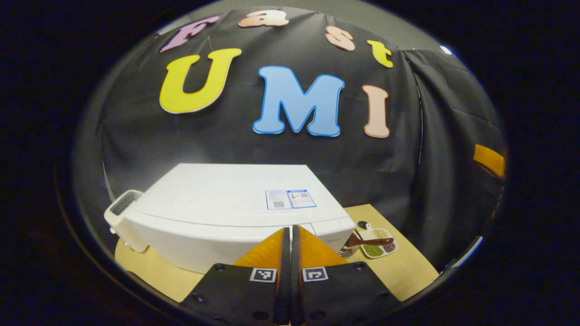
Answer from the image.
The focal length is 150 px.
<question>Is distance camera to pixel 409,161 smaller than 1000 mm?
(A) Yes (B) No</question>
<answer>A</answer>
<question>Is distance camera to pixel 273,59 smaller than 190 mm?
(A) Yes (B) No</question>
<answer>B</answer>
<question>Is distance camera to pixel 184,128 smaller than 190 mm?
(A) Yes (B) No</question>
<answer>B</answer>
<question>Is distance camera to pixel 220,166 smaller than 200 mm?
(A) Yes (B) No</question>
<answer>B</answer>
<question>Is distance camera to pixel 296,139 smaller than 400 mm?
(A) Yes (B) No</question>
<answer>B</answer>
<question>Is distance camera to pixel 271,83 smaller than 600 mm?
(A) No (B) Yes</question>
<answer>B</answer>
